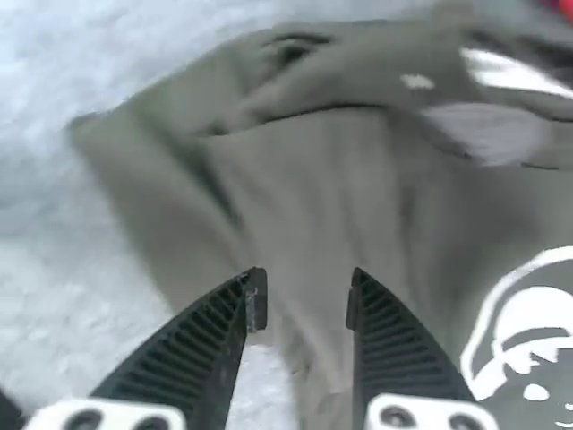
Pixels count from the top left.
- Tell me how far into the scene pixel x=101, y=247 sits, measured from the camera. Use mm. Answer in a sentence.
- Along the camera's viewing axis, pixel x=101, y=247 is 176 millimetres out.
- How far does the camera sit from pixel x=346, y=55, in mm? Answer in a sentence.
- The range from the camera to pixel x=346, y=55 is 119 millimetres.
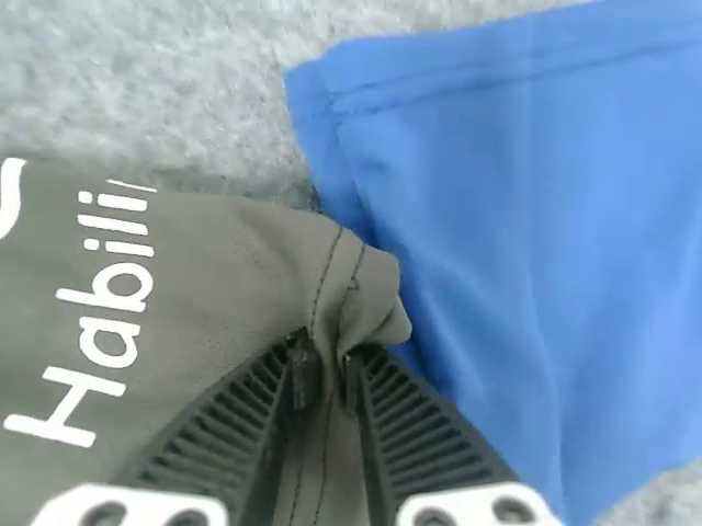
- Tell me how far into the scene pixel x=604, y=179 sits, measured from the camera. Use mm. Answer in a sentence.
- Along the camera's viewing axis, pixel x=604, y=179 is 179 millimetres out.
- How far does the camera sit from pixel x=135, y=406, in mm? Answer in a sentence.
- The range from the camera to pixel x=135, y=406 is 129 millimetres.
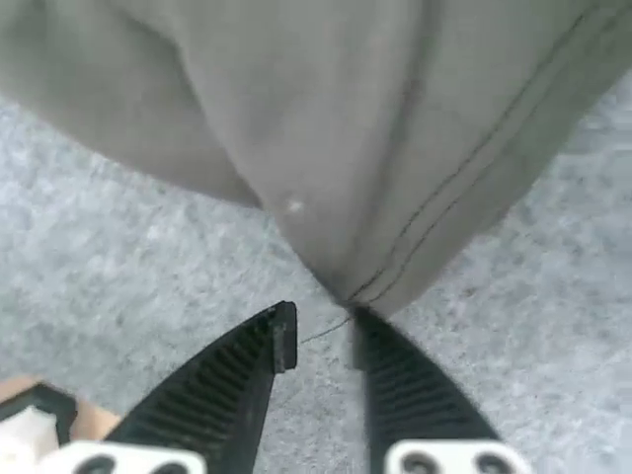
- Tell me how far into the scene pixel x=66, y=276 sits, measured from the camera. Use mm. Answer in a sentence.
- Along the camera's viewing axis, pixel x=66, y=276 is 139 millimetres out.
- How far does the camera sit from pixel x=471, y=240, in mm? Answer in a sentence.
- The range from the camera to pixel x=471, y=240 is 145 millimetres.
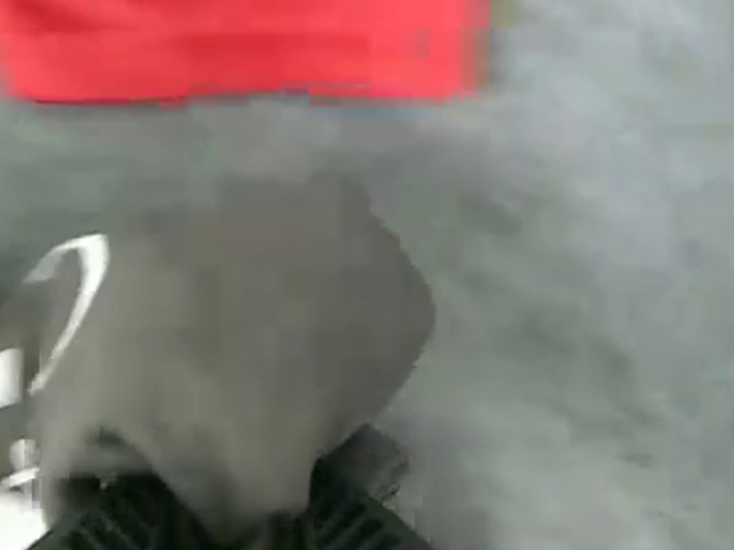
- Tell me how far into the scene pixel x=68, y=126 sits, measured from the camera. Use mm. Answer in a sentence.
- Along the camera's viewing axis, pixel x=68, y=126 is 193 millimetres out.
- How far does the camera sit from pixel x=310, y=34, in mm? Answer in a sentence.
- The range from the camera to pixel x=310, y=34 is 187 millimetres.
